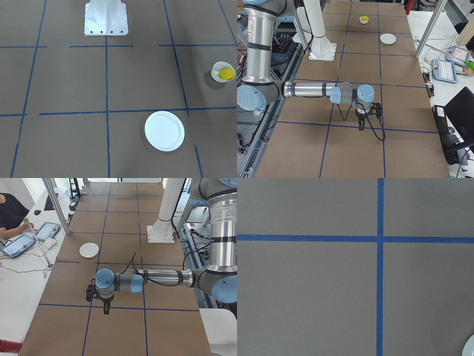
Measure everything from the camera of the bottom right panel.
measured depth of pixel x=409, y=220	377 millimeters
measured depth of pixel x=408, y=288	370 millimeters
measured depth of pixel x=338, y=227	370 millimeters
measured depth of the bowl located at x=469, y=354	335 millimeters
measured depth of pixel x=340, y=205	372 millimeters
measured depth of pixel x=287, y=330	356 millimeters
pixel x=285, y=189 distance to camera	369 millimeters
estimated 3D distance, pixel x=340, y=205 to pixel x=408, y=288	175 millimeters
